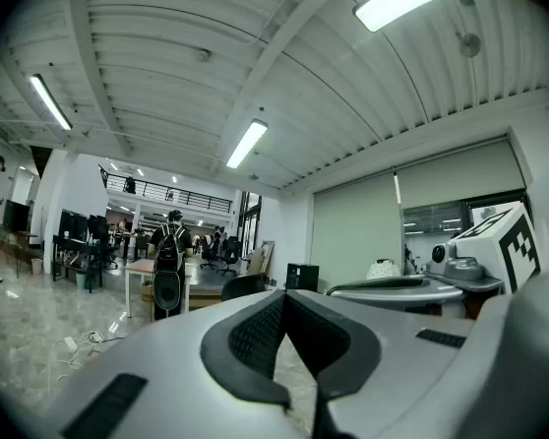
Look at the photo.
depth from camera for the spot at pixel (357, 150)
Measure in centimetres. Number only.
215.9
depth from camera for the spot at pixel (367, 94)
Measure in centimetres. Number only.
116.0
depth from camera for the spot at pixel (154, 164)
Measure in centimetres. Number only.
263.9
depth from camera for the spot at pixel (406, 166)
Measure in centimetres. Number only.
178.1
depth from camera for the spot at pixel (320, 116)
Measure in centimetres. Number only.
164.4
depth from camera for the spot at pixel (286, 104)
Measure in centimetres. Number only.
153.3
